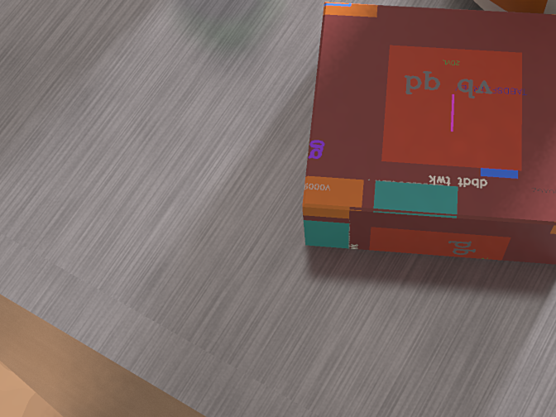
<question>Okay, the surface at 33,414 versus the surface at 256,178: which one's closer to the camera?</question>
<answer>The surface at 256,178</answer>
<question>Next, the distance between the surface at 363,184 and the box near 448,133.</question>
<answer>1.2 inches</answer>
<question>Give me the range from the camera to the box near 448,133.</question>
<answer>11.4 inches</answer>
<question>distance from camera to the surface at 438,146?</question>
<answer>11.3 inches</answer>
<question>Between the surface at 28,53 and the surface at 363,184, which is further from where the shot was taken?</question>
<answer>The surface at 28,53</answer>
